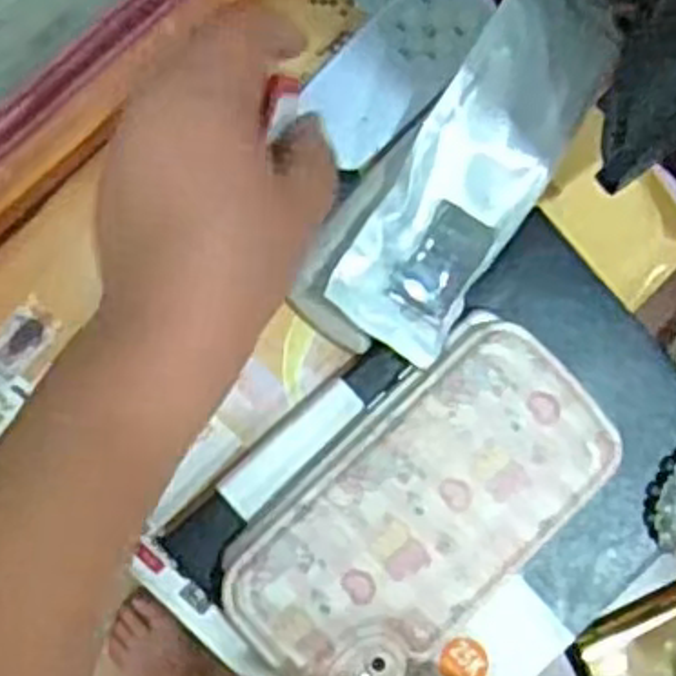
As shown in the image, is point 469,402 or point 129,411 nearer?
point 129,411

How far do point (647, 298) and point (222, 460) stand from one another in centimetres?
19.8

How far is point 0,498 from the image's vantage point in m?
0.307

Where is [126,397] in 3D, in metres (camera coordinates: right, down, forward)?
(-0.062, 0.018, 0.327)

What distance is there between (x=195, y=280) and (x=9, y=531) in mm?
95

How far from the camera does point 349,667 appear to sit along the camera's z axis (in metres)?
0.414

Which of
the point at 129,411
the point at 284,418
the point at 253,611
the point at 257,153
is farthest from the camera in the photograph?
the point at 284,418

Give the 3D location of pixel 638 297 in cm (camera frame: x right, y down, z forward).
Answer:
(13.2, -1.8, 47.2)

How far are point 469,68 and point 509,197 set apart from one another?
5.2 centimetres

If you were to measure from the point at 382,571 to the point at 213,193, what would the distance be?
16.1cm

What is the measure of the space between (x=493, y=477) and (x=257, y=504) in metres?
0.095

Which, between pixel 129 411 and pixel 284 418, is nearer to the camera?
pixel 129 411

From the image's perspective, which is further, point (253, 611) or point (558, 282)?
point (558, 282)

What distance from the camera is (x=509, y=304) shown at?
1.496 feet

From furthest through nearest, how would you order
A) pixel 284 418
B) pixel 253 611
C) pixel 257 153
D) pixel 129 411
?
pixel 284 418 → pixel 253 611 → pixel 257 153 → pixel 129 411

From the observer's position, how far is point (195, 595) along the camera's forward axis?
0.446m

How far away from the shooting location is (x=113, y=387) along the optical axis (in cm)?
32.8

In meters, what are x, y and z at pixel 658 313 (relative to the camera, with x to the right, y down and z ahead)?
(0.143, -0.011, 0.476)

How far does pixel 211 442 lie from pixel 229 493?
0.025m

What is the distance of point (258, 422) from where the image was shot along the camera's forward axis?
0.454 m

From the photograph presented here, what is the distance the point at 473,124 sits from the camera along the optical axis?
1.425 feet

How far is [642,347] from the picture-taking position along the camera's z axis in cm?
45.3

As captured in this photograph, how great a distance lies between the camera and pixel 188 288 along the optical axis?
34.6 cm
